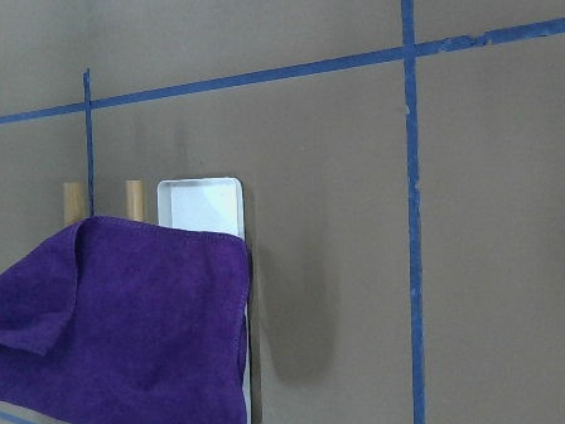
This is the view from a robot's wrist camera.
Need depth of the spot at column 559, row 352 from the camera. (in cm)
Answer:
Roughly 39.1 cm.
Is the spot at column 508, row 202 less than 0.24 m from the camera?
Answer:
no
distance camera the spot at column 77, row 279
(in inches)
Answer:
18.3 in or so.
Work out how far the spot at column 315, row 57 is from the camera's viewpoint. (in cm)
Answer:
The depth is 49.6 cm.
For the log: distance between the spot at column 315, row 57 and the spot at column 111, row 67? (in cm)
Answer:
My estimate is 27.3 cm.
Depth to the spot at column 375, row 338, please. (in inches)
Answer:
18.8 in from the camera.
